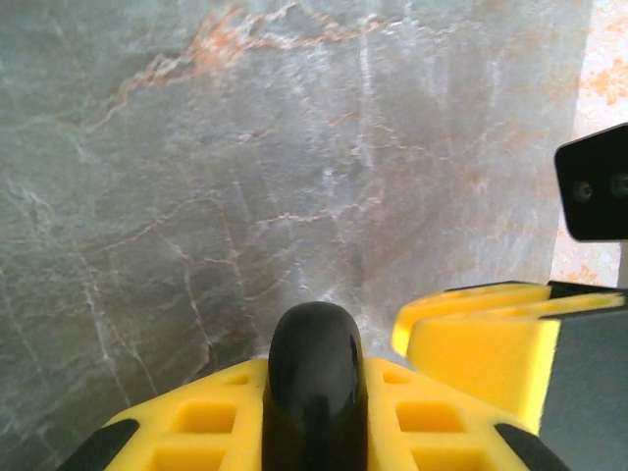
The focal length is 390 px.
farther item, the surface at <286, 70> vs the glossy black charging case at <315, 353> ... surface at <286, 70>
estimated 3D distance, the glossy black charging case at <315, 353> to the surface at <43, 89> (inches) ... 2.6
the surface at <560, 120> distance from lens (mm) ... 427
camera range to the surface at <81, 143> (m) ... 0.071
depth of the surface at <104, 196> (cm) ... 7.5
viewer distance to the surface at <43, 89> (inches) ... 2.6
